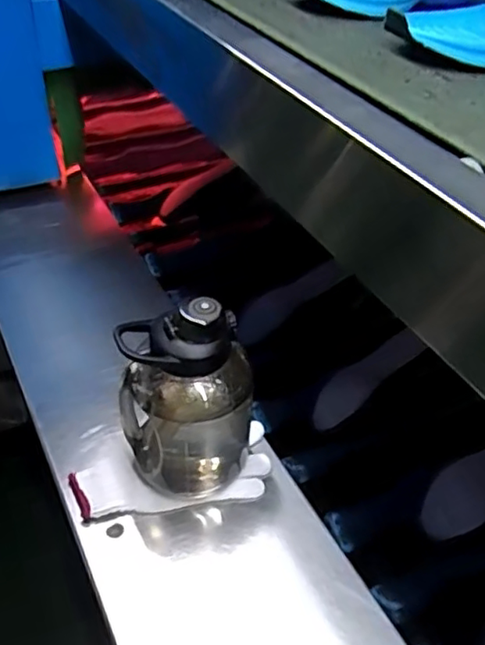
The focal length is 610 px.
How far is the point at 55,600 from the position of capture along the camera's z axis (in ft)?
4.374

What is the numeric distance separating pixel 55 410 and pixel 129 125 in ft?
2.468

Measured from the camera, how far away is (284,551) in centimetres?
60.7

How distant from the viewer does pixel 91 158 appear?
3.865 feet

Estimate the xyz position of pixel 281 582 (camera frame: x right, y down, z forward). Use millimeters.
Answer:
(38, 255, 589)

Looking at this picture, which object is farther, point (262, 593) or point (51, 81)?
point (51, 81)

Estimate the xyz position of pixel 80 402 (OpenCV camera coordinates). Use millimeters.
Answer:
(-198, 99, 747)

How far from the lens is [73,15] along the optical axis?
2.830ft

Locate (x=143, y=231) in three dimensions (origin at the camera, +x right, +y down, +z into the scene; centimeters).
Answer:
(-17.8, -16.2, 110.8)

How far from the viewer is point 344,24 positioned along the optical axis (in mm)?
595

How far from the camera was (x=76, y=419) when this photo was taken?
721 mm

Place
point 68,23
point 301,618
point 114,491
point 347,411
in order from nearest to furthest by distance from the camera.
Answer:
point 301,618, point 114,491, point 347,411, point 68,23

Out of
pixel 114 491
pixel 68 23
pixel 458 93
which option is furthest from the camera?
pixel 68 23

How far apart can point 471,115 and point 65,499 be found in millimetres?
523

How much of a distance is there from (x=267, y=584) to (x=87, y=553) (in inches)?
7.26

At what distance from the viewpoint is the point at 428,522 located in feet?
2.241

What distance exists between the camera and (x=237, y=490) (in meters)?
0.654

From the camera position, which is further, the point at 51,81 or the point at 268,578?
the point at 51,81

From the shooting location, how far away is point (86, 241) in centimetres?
97.7

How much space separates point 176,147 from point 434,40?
2.609ft

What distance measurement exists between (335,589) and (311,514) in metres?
0.080

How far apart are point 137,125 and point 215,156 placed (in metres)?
0.191

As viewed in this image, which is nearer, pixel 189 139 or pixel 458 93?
pixel 458 93
